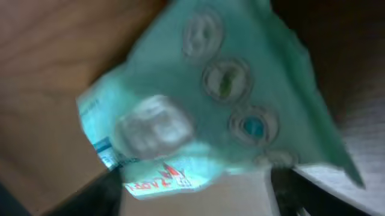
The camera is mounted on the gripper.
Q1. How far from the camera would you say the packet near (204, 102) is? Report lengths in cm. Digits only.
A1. 7.6

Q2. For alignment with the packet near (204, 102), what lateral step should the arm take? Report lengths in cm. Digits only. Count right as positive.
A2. +0.6

